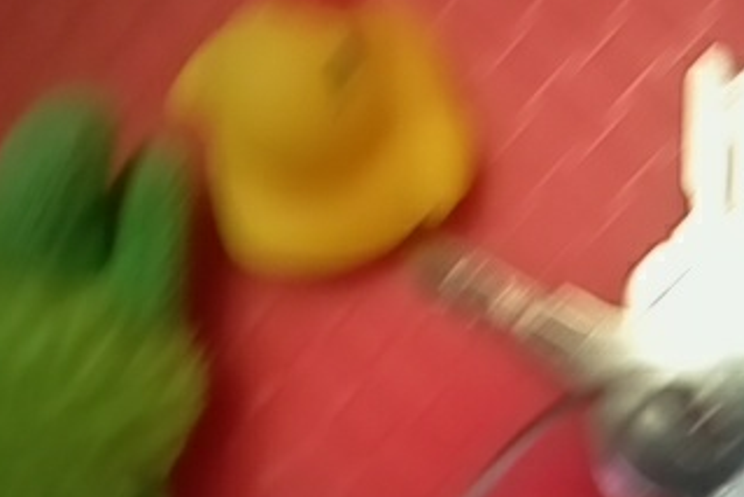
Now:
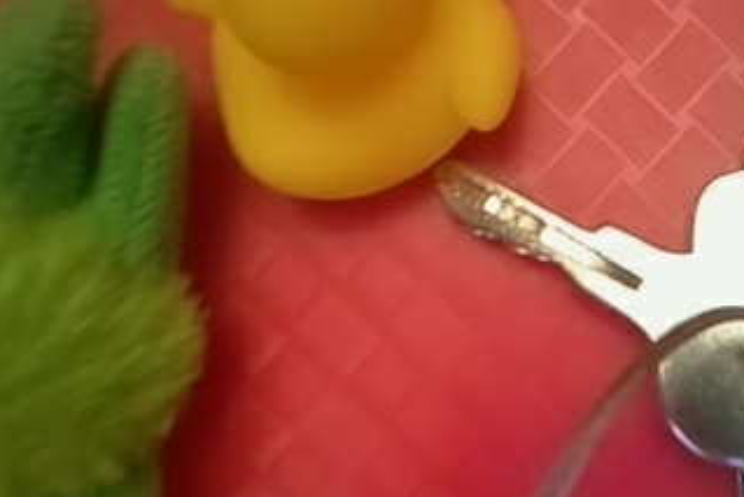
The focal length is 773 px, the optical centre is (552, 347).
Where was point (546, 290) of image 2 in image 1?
[501, 346]
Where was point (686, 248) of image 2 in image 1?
[623, 306]
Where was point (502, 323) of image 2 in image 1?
[464, 373]
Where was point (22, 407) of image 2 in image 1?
[50, 440]
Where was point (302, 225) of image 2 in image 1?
[295, 286]
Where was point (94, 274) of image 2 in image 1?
[113, 330]
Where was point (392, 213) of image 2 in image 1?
[372, 276]
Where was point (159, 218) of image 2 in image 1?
[170, 282]
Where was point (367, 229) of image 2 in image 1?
[350, 290]
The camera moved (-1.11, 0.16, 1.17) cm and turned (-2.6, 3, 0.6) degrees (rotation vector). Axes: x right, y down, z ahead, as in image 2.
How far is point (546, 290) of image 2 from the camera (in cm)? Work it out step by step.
Same point in image 1: (501, 346)
Lens distortion: small
Without the rotation = (501, 346) rotated by (2.6, -3, -0.6) degrees = (460, 312)
Disparity in x = 460 - 546 = -86 px
Pixels from centre = 460 - 552 = -92 px
Depth = (focal length * move right - pixels from centre * move ahead) / disparity = (773 * (-1.11) - (-92) * 1.17) / (-86) = (-858.03 - (-107.64)) / (-86) = -750.39 / (-86) = 8.7 cm
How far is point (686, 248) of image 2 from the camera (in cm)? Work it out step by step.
Same point in image 1: (623, 306)
Lens distortion: small
Without the rotation = (623, 306) rotated by (2.6, -3, -0.6) degrees = (582, 270)
Disparity in x = 582 - 686 = -104 px
Pixels from centre = 582 - 552 = 30 px
Depth = (focal length * move right - pixels from centre * move ahead) / disparity = (773 * (-1.11) - 30 * 1.17) / (-104) = (-858.03 - 35.1) / (-104) = -893.13 / (-104) = 8.6 cm
